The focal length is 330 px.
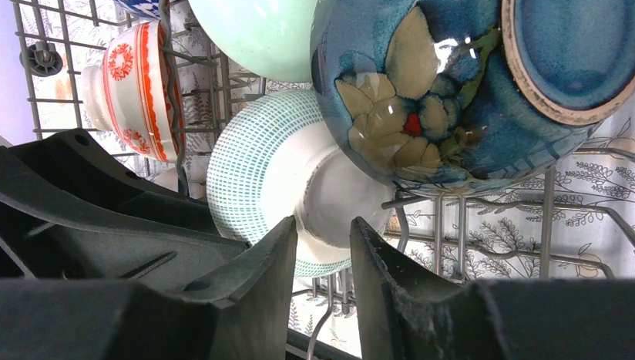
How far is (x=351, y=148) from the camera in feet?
0.432

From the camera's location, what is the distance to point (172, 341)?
3.9 centimetres

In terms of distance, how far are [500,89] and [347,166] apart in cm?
7.4

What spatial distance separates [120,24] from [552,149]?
438mm

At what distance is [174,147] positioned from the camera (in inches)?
9.84

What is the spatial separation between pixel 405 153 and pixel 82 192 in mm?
169

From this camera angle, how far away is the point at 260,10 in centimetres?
15.4

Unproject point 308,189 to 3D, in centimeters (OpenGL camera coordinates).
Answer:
(-0.4, -0.4, -14.6)

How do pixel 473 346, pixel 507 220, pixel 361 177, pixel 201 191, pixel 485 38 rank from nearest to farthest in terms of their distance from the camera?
pixel 473 346, pixel 485 38, pixel 361 177, pixel 507 220, pixel 201 191

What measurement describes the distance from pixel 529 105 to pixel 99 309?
10.3 centimetres

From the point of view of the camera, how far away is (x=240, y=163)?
0.161m

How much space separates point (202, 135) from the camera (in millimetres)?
328

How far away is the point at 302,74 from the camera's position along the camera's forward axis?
0.177 meters

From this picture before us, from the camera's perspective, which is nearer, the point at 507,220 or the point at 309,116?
the point at 309,116

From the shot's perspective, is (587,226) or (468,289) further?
(587,226)

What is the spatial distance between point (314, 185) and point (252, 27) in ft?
0.275

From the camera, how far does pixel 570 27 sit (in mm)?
90

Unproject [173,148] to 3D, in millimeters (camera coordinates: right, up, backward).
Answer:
(-107, 23, -249)

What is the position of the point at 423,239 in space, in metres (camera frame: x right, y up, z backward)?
(0.070, -0.039, -0.217)

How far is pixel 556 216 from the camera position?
0.177 metres

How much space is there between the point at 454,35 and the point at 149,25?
226 mm

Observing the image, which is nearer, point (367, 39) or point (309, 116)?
point (367, 39)

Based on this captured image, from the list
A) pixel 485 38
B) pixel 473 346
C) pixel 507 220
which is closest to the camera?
pixel 473 346
